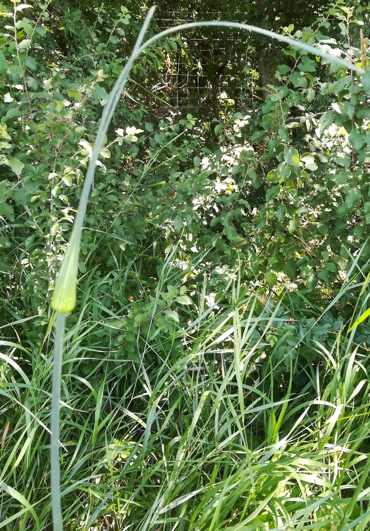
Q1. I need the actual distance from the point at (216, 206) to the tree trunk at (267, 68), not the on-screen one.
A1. Approximately 2.37 m.

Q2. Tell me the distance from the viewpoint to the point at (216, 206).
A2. Its depth is about 2.71 m.

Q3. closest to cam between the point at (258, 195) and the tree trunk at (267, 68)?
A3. The nearer one is the point at (258, 195).

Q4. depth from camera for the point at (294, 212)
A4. The camera is 2.46 m from the point at (294, 212).

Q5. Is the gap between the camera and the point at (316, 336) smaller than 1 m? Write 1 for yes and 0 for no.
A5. 0

